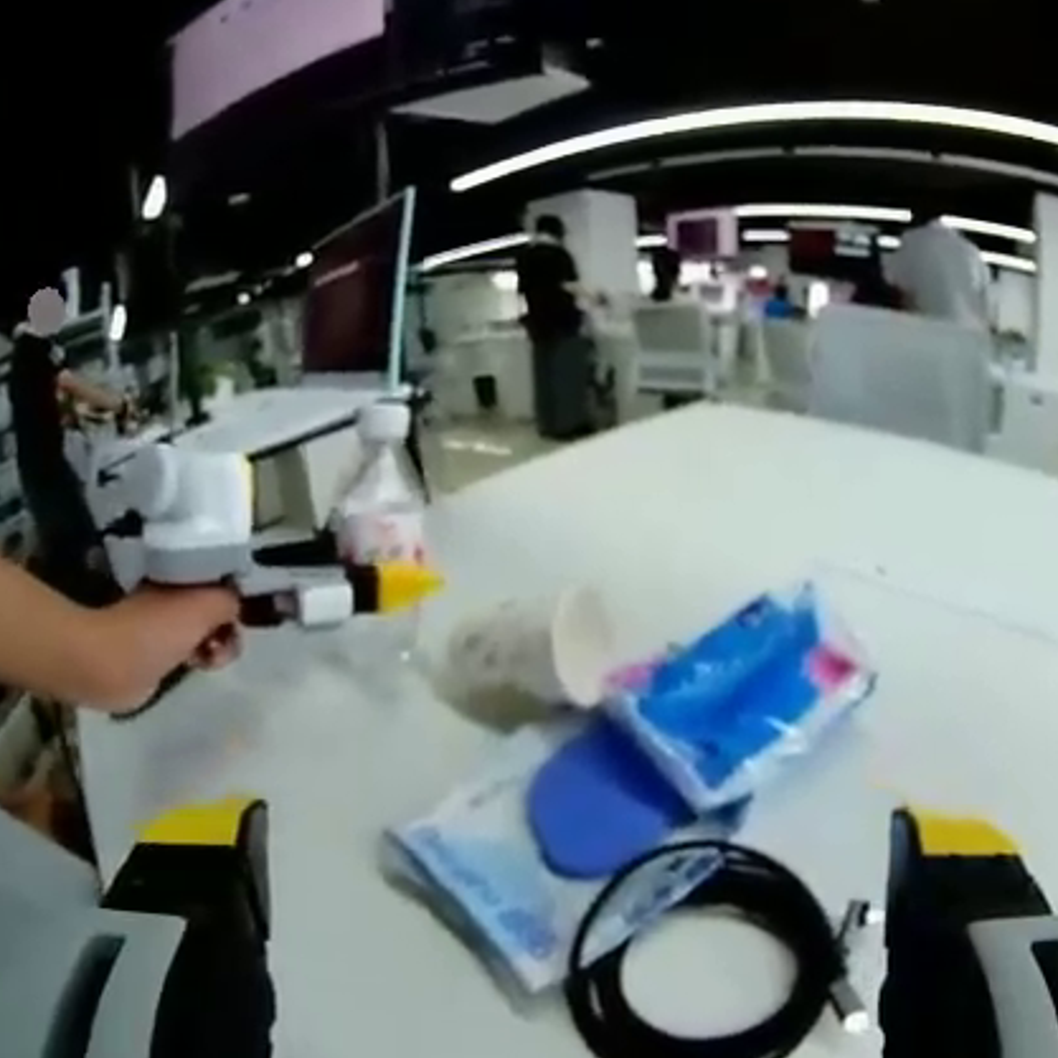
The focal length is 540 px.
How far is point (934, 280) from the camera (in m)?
1.763
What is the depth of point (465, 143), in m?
4.018
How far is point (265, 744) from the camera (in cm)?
29.8
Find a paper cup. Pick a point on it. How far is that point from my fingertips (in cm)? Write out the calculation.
Where the fingertips would meet: pixel (614, 793), depth ~ 12.8 cm
Paper cup: pixel (541, 648), depth ~ 27.4 cm
Ahead = object depth - fingertip depth = 27.4 - 12.8 = 14.6 cm
Right of the fingertips ~ -2.6 cm
Down from the fingertips ~ -1.7 cm
Distance = sqrt(ahead**2 + right**2 + down**2) = sqrt(14.6**2 + (-2.6)**2 + (-1.7)**2) = 14.9 cm
